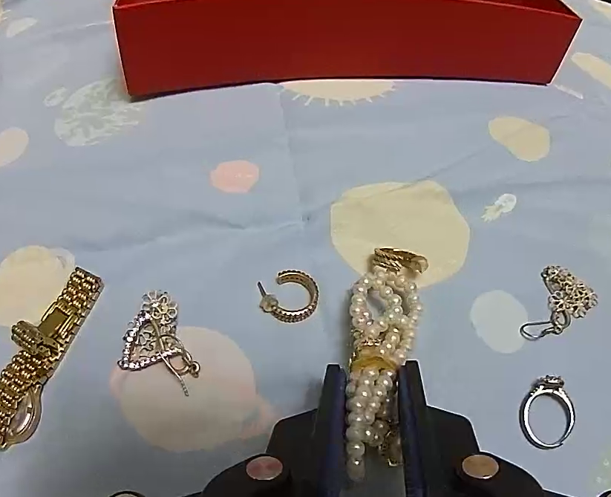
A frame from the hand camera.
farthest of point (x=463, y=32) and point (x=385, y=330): point (x=463, y=32)
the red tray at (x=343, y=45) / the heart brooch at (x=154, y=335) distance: 0.15 metres
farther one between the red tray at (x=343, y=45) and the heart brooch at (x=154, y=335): the red tray
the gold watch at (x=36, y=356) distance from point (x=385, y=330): 0.12 metres
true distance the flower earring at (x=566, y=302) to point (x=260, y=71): 0.17 metres
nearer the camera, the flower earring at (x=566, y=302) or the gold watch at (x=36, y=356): the gold watch
